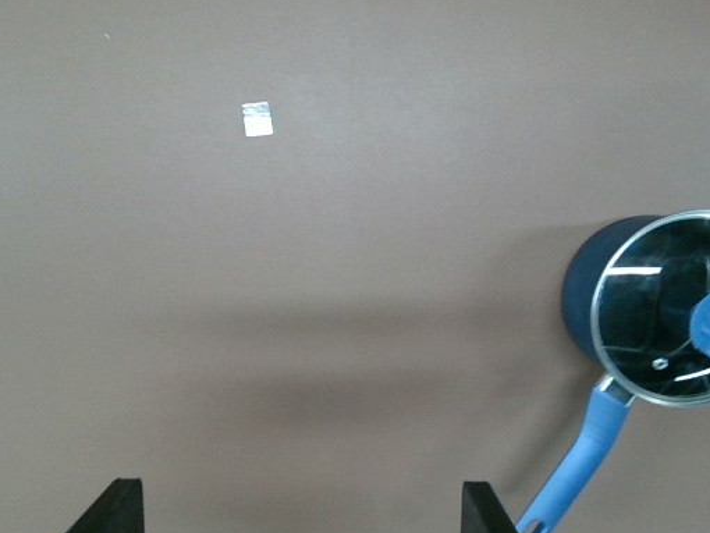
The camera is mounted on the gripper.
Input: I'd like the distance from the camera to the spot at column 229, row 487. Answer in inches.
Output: 22.2 in
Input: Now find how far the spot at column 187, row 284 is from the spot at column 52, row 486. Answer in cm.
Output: 27.2 cm
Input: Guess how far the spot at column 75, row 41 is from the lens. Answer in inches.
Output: 20.0 in
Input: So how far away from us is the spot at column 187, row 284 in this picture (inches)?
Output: 21.1 in
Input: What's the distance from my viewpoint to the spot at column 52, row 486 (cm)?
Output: 56.0 cm
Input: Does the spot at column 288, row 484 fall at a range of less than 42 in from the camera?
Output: yes
